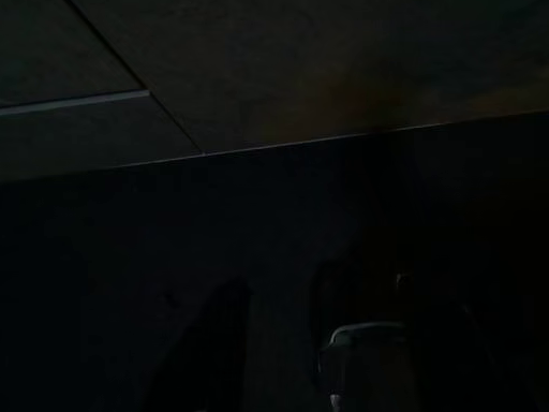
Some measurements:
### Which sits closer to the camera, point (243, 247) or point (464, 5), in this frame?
point (464, 5)

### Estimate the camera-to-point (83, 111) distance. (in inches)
~14.1 inches

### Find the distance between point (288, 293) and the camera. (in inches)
~25.6 inches

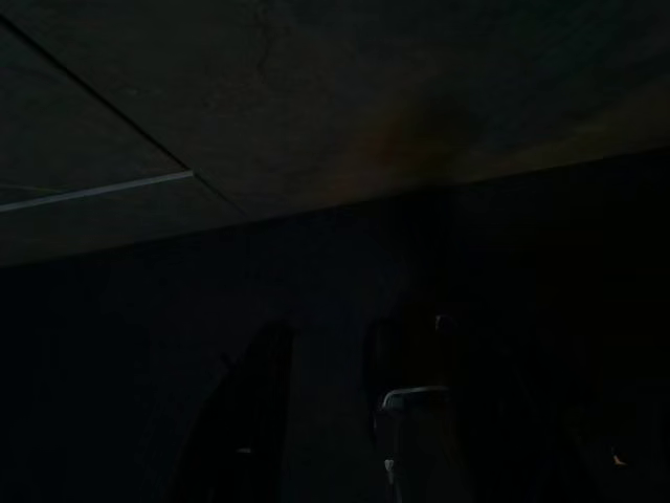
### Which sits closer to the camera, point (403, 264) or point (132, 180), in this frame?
point (132, 180)

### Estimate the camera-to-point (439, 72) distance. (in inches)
~9.0 inches

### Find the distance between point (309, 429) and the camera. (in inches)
~25.6 inches

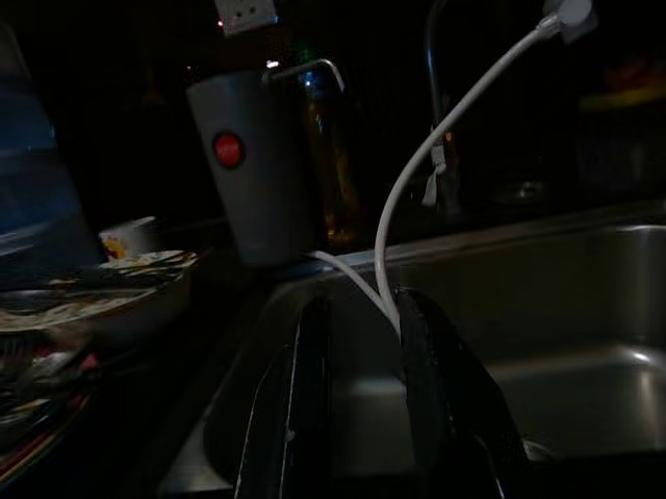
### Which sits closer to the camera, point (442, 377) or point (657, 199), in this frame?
point (442, 377)

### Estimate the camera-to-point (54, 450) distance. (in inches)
~9.5 inches

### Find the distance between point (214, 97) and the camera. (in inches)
~19.9 inches

